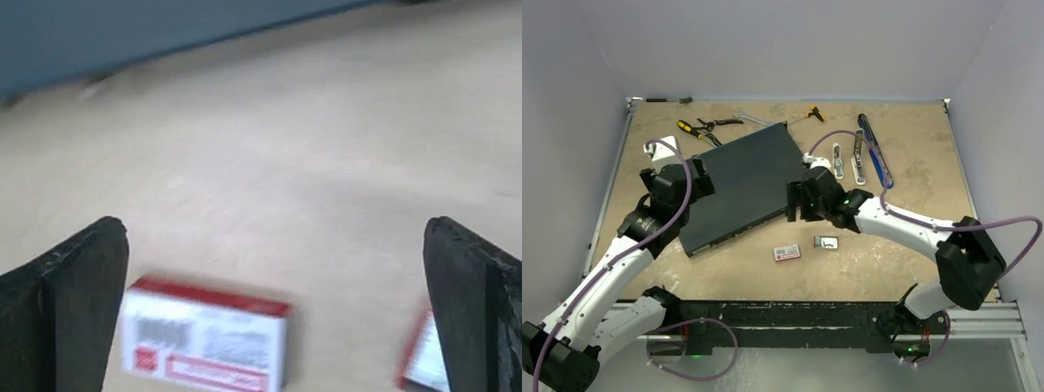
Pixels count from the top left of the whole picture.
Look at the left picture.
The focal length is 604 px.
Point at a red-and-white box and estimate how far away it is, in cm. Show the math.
Location: (207, 337)
Edges: (192, 386), (214, 287)
Apparent size = √((214 − 192)² + (386 − 287)²) = 101 px
True size ≈ 4.2 cm
Distance from the camera = focal length × true size / apparent size = 604 × 4.2 / 101 = 25.1 cm
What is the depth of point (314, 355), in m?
0.247
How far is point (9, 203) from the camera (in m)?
0.274
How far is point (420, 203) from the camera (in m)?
0.222
